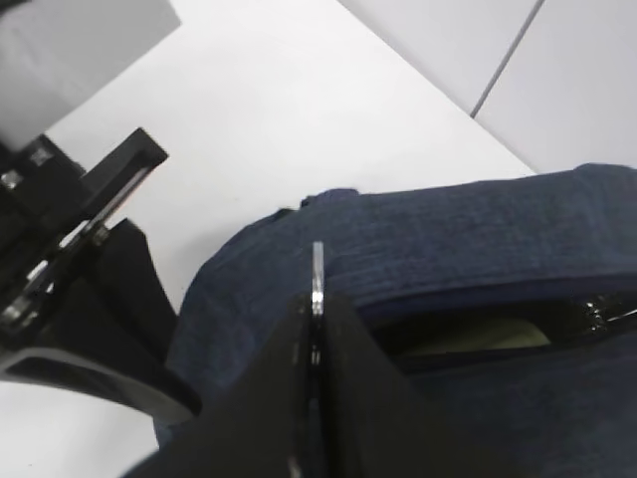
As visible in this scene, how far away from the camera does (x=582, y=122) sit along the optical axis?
1.444 feet

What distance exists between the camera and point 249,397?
0.246 ft

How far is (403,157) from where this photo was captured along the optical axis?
0.468 meters

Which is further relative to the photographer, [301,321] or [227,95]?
[227,95]

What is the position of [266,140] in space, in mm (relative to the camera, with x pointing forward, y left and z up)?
(453, 51, 74)

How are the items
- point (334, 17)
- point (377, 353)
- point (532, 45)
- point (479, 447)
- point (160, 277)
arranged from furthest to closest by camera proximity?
point (334, 17), point (532, 45), point (160, 277), point (377, 353), point (479, 447)

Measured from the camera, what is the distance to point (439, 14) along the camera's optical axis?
0.515m

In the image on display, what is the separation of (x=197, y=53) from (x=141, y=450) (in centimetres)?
38.9

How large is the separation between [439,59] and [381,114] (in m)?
0.101

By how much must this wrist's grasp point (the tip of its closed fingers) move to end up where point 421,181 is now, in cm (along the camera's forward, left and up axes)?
(33.1, -9.4, 6.2)

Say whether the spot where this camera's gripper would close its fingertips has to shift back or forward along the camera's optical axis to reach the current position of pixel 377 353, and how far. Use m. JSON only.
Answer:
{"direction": "back", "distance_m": 0.032}

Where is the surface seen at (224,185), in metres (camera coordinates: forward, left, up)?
(0.413, 0.081, 0.030)

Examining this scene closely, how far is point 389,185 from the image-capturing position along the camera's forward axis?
443 millimetres

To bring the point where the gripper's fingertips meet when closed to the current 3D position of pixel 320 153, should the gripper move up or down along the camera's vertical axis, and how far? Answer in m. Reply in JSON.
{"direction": "up", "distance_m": 0.088}

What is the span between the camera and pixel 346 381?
80mm

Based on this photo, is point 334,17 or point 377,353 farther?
point 334,17

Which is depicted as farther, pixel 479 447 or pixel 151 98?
pixel 151 98

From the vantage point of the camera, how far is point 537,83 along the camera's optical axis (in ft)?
1.503

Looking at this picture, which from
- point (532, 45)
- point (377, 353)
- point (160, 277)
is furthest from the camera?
point (532, 45)

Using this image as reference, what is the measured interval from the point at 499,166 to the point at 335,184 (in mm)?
169

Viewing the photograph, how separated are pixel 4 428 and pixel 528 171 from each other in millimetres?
468

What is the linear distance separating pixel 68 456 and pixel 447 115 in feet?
1.450

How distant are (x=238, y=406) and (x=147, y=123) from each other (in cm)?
41.4

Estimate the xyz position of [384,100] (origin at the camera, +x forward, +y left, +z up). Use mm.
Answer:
(518, -68, 128)

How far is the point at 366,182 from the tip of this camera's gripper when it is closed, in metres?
0.327

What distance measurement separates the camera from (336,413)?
0.074m

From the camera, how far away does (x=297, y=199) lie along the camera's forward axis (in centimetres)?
41.7
